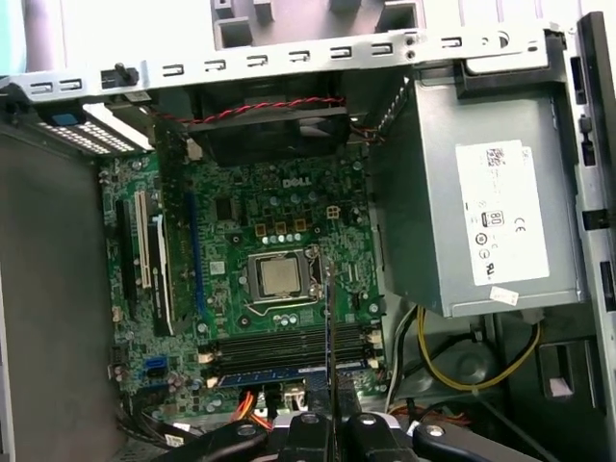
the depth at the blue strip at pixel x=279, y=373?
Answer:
32.9 cm.
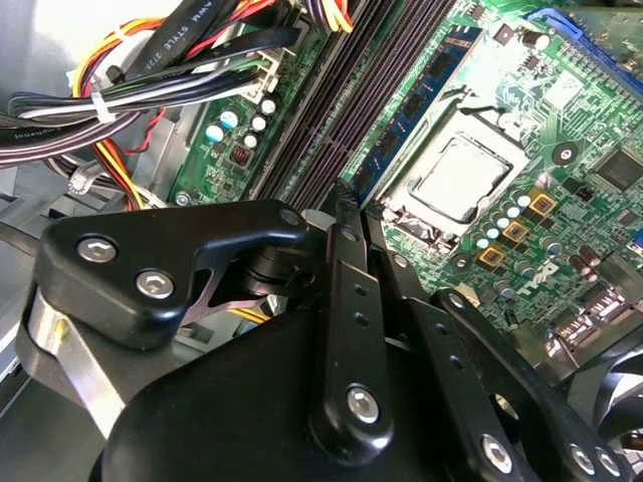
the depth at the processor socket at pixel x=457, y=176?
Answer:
19.0 cm.
